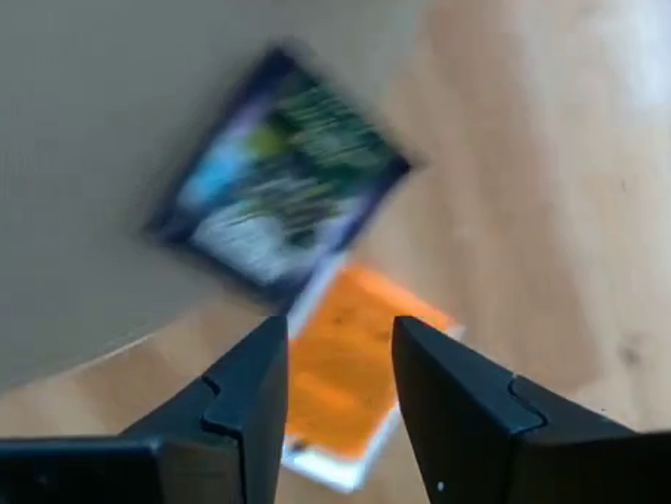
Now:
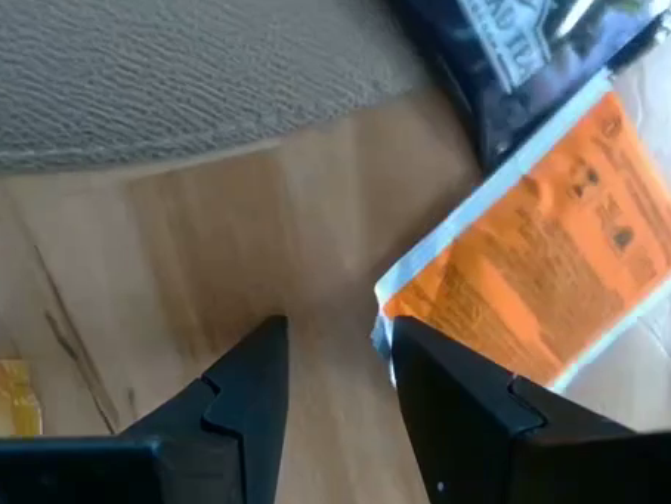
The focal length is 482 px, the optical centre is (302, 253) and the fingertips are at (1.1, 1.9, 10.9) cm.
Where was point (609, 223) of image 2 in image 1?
[373, 331]
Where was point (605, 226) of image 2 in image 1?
[370, 333]
